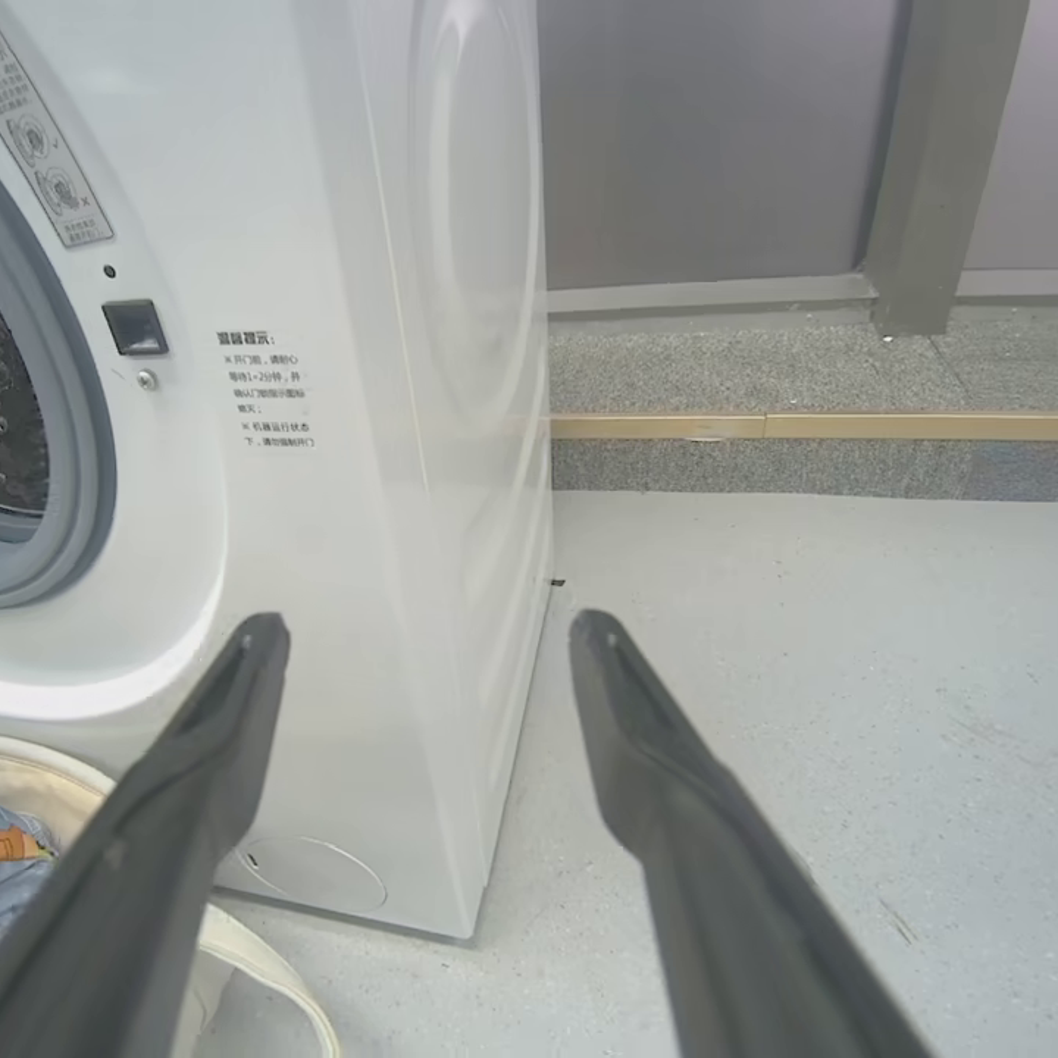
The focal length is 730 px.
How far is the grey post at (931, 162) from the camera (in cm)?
92.3
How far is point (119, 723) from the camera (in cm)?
43.4
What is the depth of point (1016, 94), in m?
0.874
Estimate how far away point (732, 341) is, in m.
1.044
